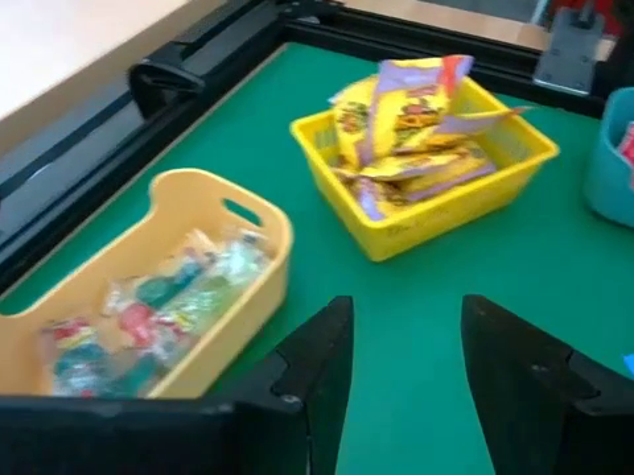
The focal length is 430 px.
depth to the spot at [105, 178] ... 13 inches.
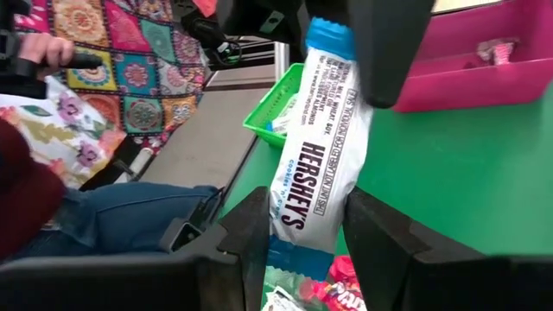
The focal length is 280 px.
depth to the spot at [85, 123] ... 71 inches.
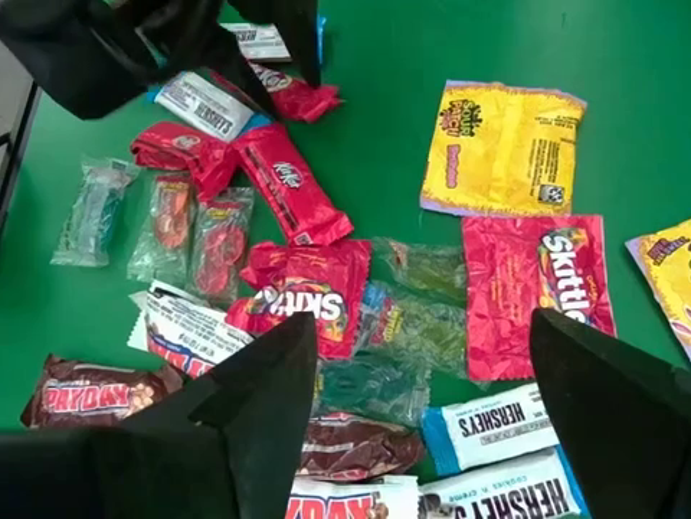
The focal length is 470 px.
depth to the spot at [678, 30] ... 10 inches.
